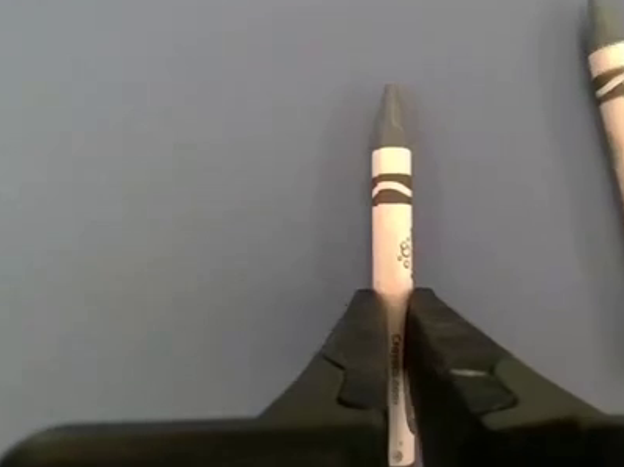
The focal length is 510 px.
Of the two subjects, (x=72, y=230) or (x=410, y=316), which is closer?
(x=410, y=316)

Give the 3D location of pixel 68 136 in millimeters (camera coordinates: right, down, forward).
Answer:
(-54, -22, 118)

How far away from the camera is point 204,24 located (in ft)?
0.388

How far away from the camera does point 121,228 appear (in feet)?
0.384

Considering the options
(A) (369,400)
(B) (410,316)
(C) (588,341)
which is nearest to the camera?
(A) (369,400)

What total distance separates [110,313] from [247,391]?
35 mm

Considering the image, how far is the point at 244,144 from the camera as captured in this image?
0.117 metres

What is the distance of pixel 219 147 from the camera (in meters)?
0.118

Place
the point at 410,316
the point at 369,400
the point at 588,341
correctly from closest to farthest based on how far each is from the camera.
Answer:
the point at 369,400, the point at 410,316, the point at 588,341

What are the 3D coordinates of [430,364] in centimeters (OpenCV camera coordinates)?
(1.9, 2.0, 7.8)

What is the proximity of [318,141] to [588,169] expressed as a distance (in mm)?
64

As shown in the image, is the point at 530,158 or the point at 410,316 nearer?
the point at 410,316

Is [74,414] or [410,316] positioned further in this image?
[74,414]

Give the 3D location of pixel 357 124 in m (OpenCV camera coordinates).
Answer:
(0.011, -0.025, 0.117)

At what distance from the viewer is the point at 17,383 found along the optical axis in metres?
0.116

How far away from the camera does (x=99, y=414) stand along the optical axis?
116 millimetres

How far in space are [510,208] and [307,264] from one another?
0.161 feet

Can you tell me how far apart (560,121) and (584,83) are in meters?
0.011

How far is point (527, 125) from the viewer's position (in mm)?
117

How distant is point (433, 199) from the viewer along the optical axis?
0.383 ft

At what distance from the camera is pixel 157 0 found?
119 mm

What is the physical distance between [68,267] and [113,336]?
18 millimetres
